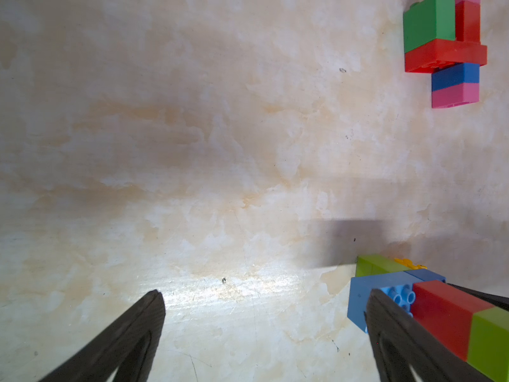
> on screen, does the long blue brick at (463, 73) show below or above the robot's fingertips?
Above
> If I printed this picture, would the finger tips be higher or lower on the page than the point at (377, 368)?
Higher
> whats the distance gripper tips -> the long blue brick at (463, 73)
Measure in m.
Roughly 0.300 metres
